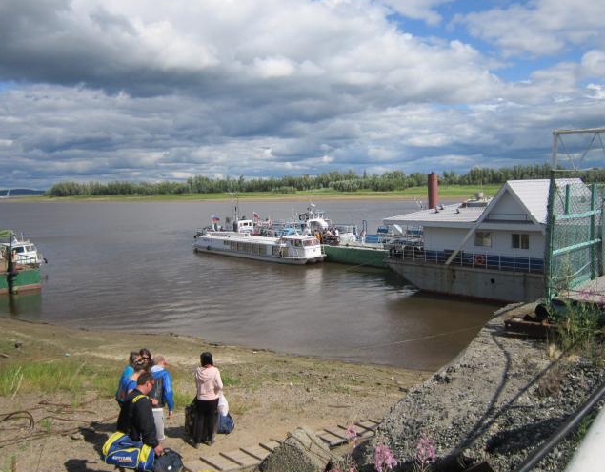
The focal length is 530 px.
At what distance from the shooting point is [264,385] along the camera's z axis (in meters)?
13.9

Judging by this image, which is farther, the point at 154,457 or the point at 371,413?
the point at 371,413

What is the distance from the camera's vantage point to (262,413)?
11063 mm

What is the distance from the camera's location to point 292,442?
720cm

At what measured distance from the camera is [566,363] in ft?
26.3

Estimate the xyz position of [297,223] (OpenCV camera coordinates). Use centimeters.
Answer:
(-51, -133, 5761)

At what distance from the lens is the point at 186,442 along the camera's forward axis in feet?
29.6

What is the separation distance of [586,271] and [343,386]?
674cm

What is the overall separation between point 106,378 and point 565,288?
38.0 ft

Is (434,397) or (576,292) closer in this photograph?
(434,397)

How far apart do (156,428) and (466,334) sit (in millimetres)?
18370

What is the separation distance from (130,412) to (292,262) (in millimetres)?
40111

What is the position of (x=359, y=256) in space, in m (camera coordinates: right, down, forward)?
(4.88, 1.79, 45.36)

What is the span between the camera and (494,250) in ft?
92.6

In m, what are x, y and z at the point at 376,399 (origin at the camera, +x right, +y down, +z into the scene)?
(1.80, 3.94, 12.83)

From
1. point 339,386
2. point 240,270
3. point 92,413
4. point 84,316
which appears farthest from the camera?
point 240,270

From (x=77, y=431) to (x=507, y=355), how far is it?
7773 mm

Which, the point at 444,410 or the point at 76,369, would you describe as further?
the point at 76,369

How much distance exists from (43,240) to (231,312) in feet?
178

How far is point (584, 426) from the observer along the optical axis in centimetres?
513

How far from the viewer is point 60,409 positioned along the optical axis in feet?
35.9

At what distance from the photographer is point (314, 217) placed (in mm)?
57638

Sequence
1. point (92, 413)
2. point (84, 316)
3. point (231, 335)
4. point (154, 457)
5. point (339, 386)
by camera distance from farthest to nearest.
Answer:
point (84, 316) > point (231, 335) > point (339, 386) > point (92, 413) > point (154, 457)
